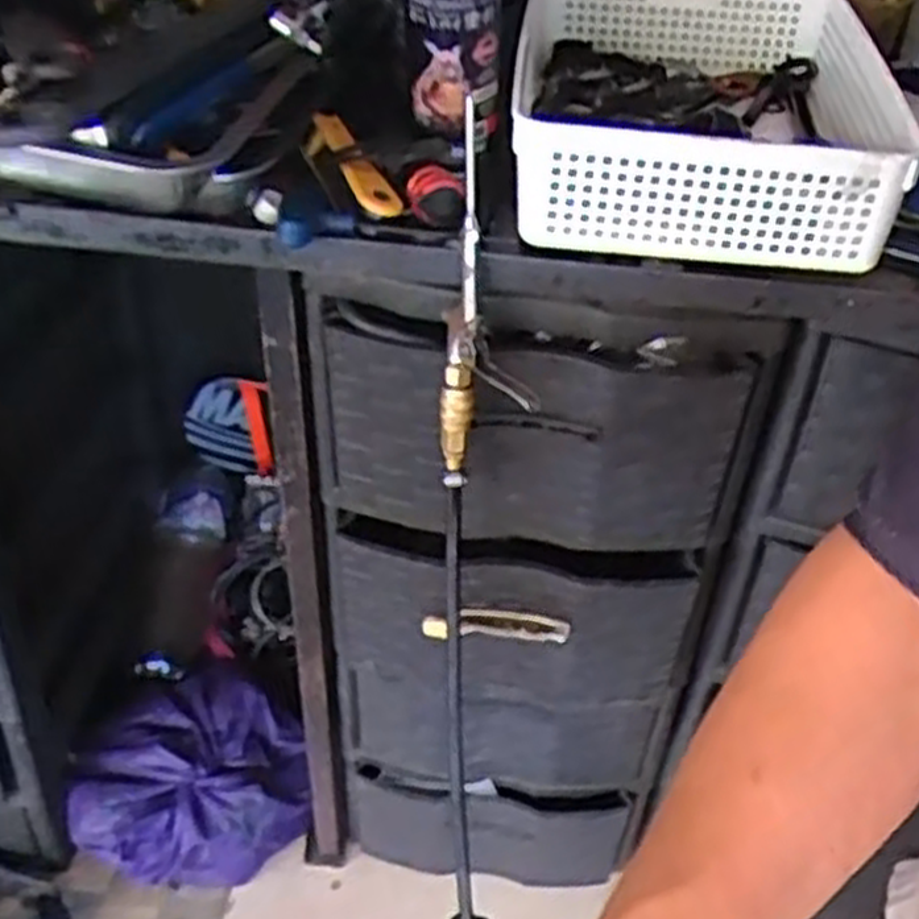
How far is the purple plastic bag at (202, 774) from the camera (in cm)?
122.6
